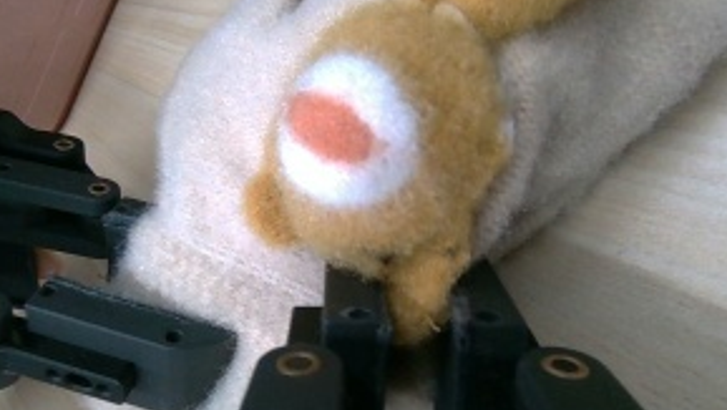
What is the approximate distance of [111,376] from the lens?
0.104m

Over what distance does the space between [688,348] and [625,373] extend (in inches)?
0.42

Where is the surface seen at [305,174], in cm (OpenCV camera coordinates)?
(-0.8, -0.4, 7.9)

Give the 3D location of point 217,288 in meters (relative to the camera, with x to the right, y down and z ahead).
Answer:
(-0.031, 0.018, 0.116)

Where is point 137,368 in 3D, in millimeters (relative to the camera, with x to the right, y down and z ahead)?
(-46, 33, 107)

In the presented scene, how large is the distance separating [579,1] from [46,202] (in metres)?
0.127

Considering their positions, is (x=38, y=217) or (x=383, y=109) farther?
(x=38, y=217)

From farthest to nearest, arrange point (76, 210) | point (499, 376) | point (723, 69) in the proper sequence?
point (76, 210) → point (723, 69) → point (499, 376)

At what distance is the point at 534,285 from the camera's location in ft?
0.350

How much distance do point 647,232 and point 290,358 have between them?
0.069 meters

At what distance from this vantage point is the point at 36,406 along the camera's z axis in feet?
0.663

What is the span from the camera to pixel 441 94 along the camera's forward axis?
72 mm

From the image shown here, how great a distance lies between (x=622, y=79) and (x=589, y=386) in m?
0.045

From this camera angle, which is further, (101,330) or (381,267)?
(101,330)

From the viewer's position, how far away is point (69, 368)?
0.103 metres

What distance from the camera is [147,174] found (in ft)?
0.637

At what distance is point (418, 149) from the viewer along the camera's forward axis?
0.235 ft

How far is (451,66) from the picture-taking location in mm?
73

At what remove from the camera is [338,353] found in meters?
0.071

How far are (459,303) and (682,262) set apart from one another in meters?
0.043

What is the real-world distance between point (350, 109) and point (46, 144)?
0.115 meters

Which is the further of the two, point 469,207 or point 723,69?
point 723,69

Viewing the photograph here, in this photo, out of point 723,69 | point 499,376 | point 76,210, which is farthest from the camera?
point 76,210
